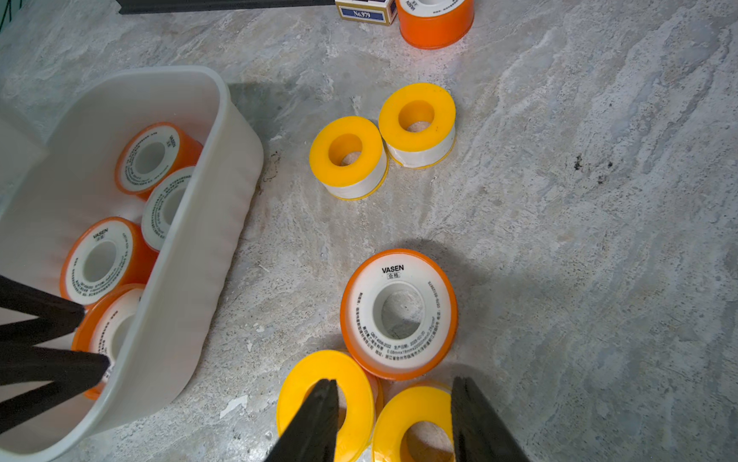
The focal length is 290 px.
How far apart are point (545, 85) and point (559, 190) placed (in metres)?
0.085

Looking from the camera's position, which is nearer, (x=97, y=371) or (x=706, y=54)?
(x=97, y=371)

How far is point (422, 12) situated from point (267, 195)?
0.634 feet

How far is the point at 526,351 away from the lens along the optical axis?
16.1 cm

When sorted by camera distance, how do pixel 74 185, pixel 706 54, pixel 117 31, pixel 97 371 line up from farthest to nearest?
pixel 117 31 > pixel 74 185 > pixel 706 54 > pixel 97 371

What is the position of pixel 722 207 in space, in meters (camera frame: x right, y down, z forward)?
(0.211, -0.013, 0.156)

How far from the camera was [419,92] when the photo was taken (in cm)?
21.4

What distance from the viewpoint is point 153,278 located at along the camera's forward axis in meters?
0.174

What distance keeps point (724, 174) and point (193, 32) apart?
0.501m

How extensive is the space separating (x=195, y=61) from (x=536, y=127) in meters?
0.357

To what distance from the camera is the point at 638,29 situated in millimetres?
209

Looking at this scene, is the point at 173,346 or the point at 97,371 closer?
the point at 97,371

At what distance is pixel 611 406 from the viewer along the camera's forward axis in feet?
0.468

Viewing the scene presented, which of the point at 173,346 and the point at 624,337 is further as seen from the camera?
the point at 173,346

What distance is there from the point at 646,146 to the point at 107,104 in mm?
418

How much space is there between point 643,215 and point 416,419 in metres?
0.177

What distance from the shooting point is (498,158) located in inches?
8.06

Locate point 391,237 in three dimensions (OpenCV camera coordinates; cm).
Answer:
(1.7, 0.4, 20.7)

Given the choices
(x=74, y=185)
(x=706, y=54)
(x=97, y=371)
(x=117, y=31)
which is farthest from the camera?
(x=117, y=31)

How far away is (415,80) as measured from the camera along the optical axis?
249 mm

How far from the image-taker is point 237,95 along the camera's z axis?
0.300 metres

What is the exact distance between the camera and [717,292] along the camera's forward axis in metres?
0.145

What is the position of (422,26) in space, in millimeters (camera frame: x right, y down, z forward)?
(46, -162, 241)
